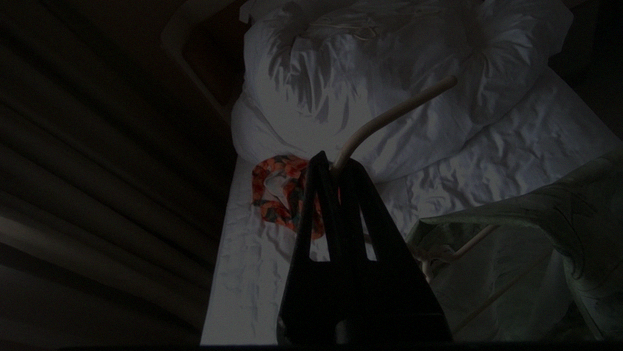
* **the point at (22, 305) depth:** 1.18 meters.
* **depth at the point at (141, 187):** 1.58 meters.
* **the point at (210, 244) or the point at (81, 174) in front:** The point at (81, 174).
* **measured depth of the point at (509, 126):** 0.84 meters.
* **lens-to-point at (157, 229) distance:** 1.56 meters.
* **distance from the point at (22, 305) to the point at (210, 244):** 0.79 meters.
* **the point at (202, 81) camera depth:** 1.40 meters.
